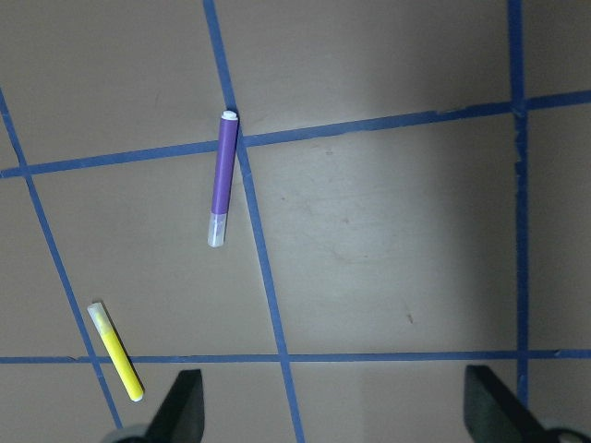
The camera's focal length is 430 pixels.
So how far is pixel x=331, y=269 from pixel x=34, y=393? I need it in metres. 0.448 m
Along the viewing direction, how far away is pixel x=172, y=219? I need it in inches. 17.2 in
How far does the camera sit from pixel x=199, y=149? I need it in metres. 0.406 m
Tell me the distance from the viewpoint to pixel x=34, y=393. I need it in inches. 22.3 in
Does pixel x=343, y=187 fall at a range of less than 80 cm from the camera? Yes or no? yes
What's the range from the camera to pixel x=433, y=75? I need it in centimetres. 34.7 cm
